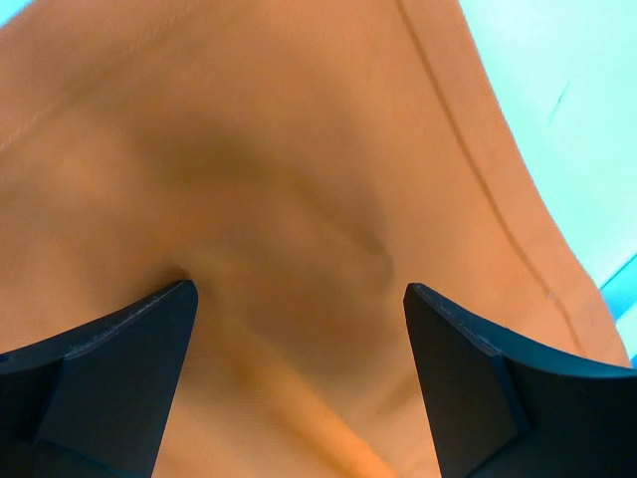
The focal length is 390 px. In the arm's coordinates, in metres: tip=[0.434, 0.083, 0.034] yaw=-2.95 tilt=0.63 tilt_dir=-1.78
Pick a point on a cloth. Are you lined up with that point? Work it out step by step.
Cloth: pixel (309, 158)
Spot straight below the gripper: (294, 279)
Error right in the picture ≈ 0.006 m
Error up in the picture ≈ 0.048 m
Picture right, in the arm's axes = (cos(yaw), sin(yaw)) = (cos(-2.95), sin(-2.95)) = (-0.982, -0.190)
Picture up, in the arm's axes = (-sin(yaw), cos(yaw)) = (0.190, -0.982)
Move = error right * picture right + error up * picture up = 0.006 * (-0.982, -0.190) + 0.048 * (0.190, -0.982) = (0.003, -0.048) m
Target = tip + move = (0.434, 0.083) + (0.003, -0.048) = (0.437, 0.035) m
Length of the move = sqrt(0.003^2 + (-0.048)^2) = 0.048 m
Lined up (within 0.02 m)? 0.048 >= 0.02, so no
